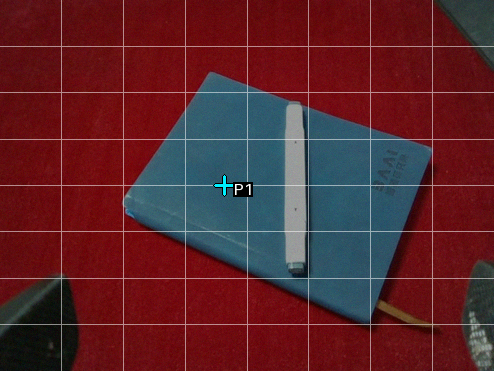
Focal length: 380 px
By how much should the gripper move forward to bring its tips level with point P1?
25.2 centimeters
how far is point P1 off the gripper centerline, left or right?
left 2.3 centimeters
